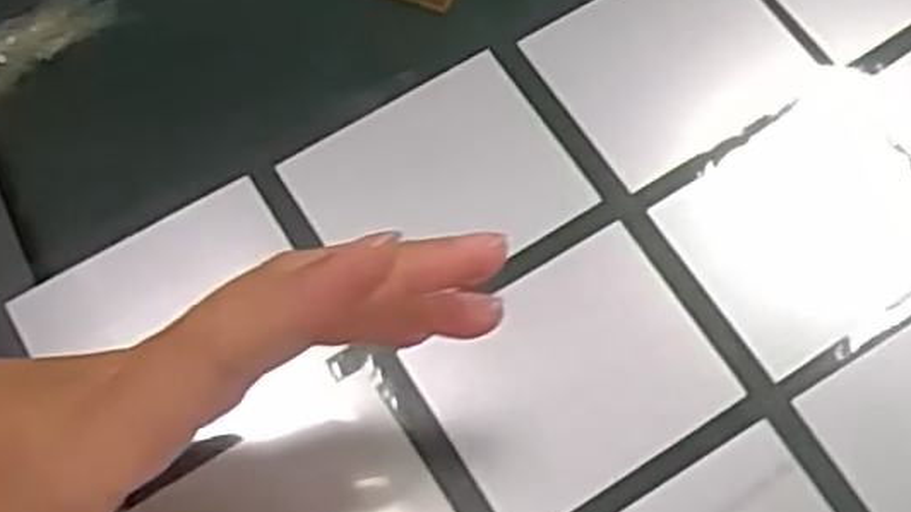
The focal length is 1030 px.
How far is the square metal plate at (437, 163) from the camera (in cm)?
39.8
